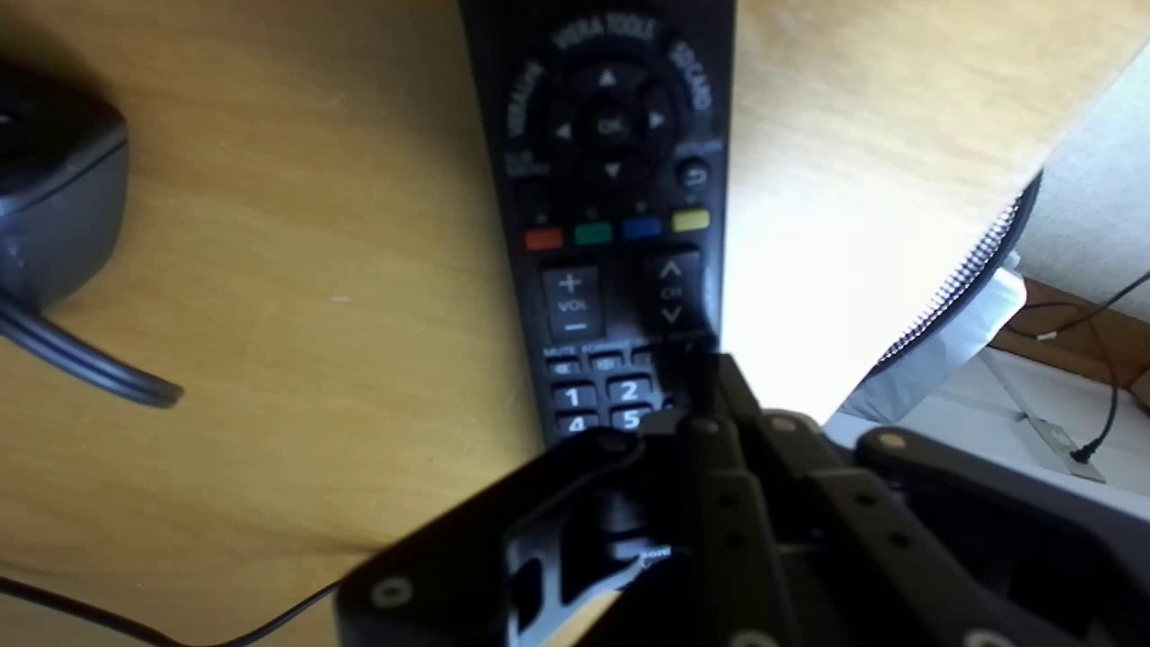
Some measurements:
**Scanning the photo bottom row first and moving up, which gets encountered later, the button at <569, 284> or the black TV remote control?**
the black TV remote control

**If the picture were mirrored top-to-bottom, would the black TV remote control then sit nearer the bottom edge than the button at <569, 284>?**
yes

